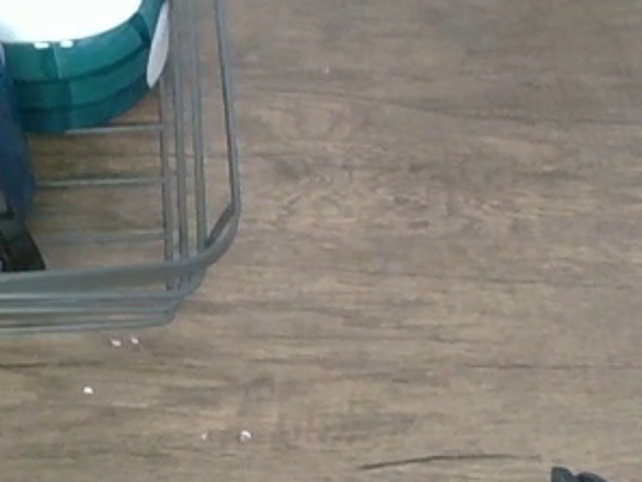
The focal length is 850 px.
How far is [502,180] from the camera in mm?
456

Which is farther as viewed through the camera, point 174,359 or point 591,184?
point 591,184

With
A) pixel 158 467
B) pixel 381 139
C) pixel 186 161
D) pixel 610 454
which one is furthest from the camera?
pixel 381 139

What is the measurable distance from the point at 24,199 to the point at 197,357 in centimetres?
10.3

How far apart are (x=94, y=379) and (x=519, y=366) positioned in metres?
0.196

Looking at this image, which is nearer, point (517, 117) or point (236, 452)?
point (236, 452)

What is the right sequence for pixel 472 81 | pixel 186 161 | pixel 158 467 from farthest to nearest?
pixel 472 81 > pixel 186 161 > pixel 158 467

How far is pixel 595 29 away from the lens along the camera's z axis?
1.725 feet

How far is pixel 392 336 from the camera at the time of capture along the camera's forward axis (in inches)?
15.73

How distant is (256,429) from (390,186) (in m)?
0.147

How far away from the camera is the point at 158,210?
406mm

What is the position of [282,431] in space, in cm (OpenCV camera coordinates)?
(-1.7, 8.2, 36.7)

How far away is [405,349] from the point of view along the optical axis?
0.398 metres

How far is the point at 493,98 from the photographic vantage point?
48.3cm

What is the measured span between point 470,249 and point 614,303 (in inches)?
2.96

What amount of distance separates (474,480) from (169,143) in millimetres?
216

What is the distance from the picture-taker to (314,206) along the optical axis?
42.5 cm

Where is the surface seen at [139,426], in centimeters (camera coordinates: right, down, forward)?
(-7.7, 7.9, 35.5)

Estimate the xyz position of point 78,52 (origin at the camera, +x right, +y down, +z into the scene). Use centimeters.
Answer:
(-10.6, -8.2, 35.8)

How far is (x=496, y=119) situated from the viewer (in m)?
0.476

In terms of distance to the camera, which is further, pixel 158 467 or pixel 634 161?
pixel 634 161

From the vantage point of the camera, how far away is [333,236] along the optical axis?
1.374ft

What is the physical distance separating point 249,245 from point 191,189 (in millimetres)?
42
